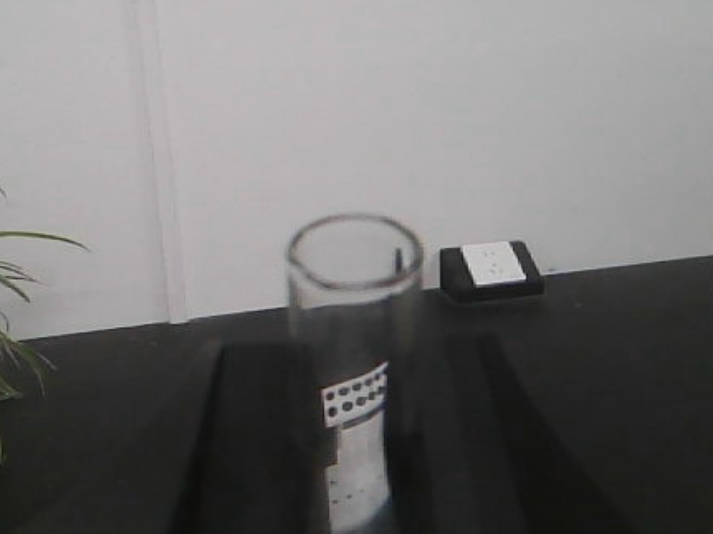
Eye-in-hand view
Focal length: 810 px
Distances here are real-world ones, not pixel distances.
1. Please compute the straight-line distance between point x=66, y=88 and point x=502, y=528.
About 117.3 centimetres.
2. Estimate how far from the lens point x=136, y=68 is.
About 115.4 centimetres.
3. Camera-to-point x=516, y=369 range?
About 106.4 centimetres.
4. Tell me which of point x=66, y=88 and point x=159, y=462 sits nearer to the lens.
Point x=159, y=462.
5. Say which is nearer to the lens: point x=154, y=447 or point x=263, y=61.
Point x=154, y=447.
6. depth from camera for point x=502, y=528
About 8.1 centimetres.
